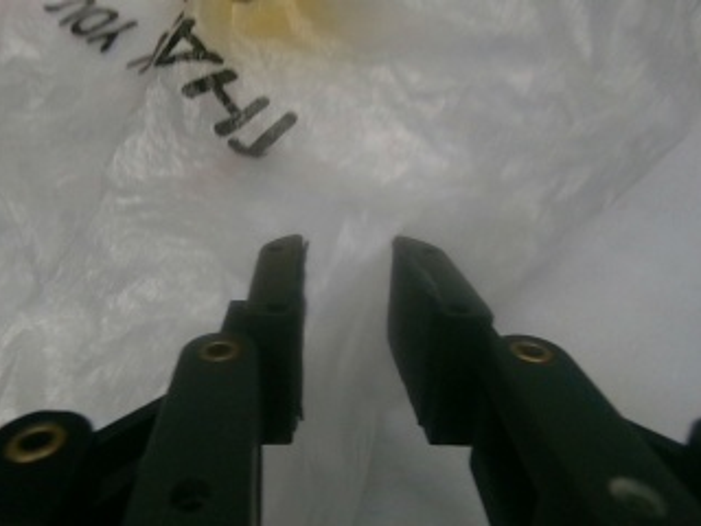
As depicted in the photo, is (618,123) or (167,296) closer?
(167,296)

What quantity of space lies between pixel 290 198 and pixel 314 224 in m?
0.01

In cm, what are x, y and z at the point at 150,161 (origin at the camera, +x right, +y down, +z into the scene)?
(-8.2, -4.2, 18.8)

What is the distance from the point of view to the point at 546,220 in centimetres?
17.7

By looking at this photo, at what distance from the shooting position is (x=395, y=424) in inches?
5.69

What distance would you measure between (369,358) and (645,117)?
0.15m

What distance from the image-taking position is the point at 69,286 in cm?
16.9

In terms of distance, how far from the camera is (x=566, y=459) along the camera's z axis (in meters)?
0.05

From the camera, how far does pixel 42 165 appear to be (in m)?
0.20

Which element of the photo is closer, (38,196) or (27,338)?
(27,338)

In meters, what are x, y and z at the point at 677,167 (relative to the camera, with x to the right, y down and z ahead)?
(0.123, -0.036, 0.190)

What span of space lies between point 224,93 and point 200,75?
17mm

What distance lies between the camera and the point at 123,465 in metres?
0.06

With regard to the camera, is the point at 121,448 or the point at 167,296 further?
the point at 167,296

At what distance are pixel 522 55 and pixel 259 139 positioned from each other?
114 mm

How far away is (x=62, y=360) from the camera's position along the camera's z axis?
0.512 feet

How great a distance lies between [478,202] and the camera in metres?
0.18

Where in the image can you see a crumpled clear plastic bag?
(415, 132)
